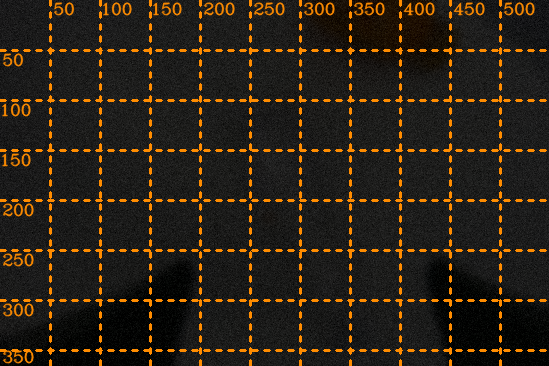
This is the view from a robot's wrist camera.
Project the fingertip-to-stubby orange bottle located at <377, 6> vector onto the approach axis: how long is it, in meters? approximately 0.207 meters
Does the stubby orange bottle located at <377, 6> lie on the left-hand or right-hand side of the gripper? right
